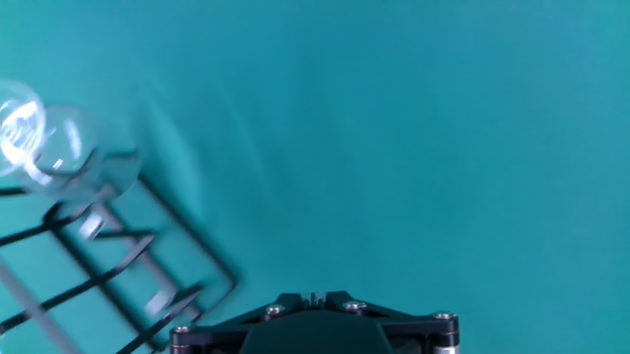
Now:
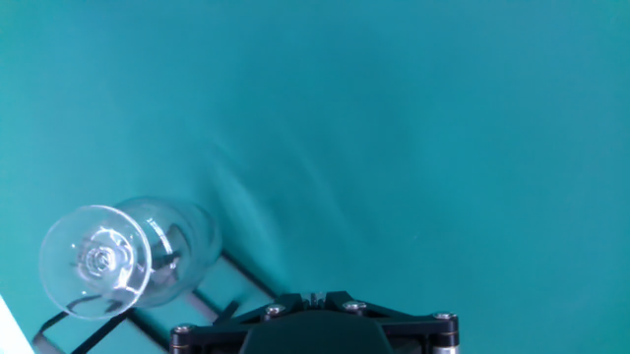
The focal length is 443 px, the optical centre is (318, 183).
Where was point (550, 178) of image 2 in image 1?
[443, 142]
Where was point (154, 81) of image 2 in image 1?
[106, 26]
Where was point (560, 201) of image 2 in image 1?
[451, 163]
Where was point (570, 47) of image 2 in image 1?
[468, 24]
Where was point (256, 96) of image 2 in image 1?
[192, 47]
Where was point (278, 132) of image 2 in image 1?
[208, 80]
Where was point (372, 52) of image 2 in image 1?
[296, 15]
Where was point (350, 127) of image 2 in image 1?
[272, 81]
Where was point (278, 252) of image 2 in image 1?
[197, 191]
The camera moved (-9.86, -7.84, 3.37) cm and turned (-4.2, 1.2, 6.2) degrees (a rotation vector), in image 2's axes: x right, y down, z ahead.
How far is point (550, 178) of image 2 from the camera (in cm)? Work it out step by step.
Match in image 1: (443, 142)
Lens distortion: small
Corrected for the turn = (443, 142) rotated by (4.2, -1.2, -6.2) degrees = (427, 96)
Parallax in x = 427 − 550 = -123 px
Pixels from centre = 427 − 318 = 109 px
Depth = (focal length × move right − pixels from centre × move ahead) ÷ parallax = (443 × (-9.86) − 109 × 3.37) ÷ (-123) = (-4367.98 − 367.33) ÷ (-123) = -4735.31 ÷ (-123) = 38.5 cm
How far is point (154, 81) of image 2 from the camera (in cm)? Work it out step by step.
Match in image 1: (106, 26)
Lens distortion: small
Corrected for the turn = (106, 26) rotated by (4.2, -1.2, -6.2) degrees = (70, 12)
Parallax in x = 70 − 154 = -84 px
Pixels from centre = 70 − 318 = -248 px
Depth = (focal length × move right − pixels from centre × move ahead) ÷ parallax = (443 × (-9.86) − (-248) × 3.37) ÷ (-84) = (-4367.98 − (-835.76)) ÷ (-84) = -3532.22 ÷ (-84) = 42.1 cm
